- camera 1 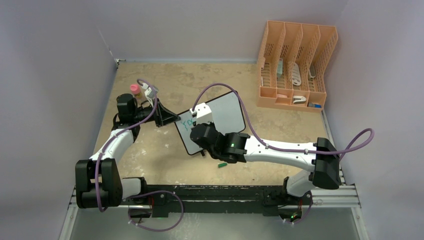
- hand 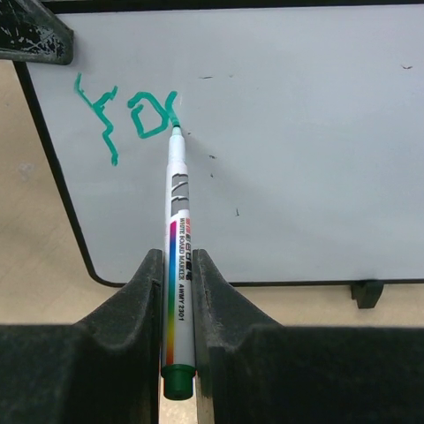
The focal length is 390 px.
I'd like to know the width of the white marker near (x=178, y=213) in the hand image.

Around 10 millimetres

